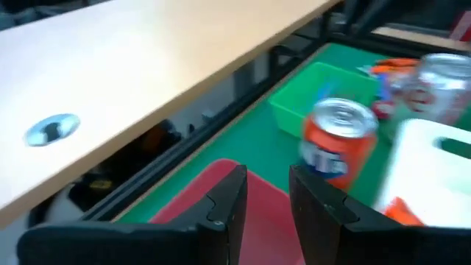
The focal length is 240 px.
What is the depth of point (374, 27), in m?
0.287
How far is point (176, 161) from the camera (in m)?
0.343
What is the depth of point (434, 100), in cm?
27.8
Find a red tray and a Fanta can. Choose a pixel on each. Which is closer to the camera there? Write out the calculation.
Red tray: at (270, 243), depth ~ 26.1 cm
Fanta can: at (341, 124), depth ~ 21.4 cm
Comparison: 21.4 < 26.1
Answer: Fanta can
